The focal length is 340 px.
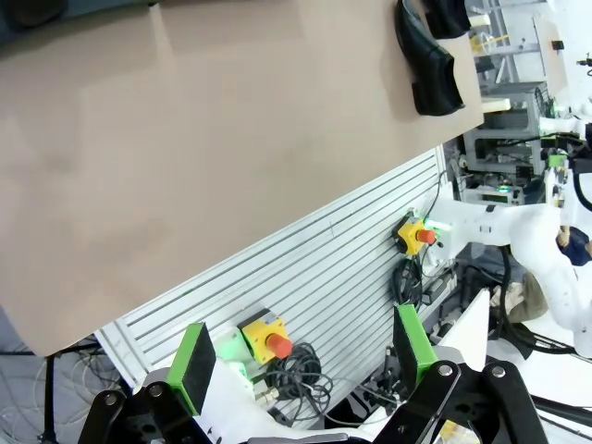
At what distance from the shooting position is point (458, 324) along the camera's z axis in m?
1.053

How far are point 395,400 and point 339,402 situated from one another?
0.165 m

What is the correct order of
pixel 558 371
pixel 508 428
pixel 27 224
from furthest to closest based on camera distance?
pixel 558 371 > pixel 27 224 > pixel 508 428

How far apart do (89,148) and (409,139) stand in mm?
591

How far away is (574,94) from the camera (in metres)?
2.470

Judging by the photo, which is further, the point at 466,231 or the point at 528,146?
the point at 528,146

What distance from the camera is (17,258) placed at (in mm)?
282

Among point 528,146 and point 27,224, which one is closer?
point 27,224

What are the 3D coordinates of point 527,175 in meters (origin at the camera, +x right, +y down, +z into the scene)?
(1.843, -0.420, 2.245)

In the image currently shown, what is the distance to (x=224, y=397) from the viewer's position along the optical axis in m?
0.491

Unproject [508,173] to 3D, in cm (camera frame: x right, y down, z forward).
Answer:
(170.8, -44.0, 234.9)

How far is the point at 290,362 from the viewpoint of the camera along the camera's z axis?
71.7 cm

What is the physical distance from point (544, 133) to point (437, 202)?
1.719m

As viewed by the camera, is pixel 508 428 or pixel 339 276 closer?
pixel 508 428

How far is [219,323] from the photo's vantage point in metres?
0.616

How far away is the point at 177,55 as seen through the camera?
0.363 m

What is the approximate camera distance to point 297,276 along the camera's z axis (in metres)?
0.716

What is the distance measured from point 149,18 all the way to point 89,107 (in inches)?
5.28

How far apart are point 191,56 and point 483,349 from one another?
1499 millimetres

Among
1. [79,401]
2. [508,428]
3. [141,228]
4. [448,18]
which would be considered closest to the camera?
[508,428]

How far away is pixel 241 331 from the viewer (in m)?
0.637

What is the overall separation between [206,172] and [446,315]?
113.46 inches

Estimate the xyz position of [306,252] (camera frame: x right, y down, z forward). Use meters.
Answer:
(0.017, 0.055, 0.720)
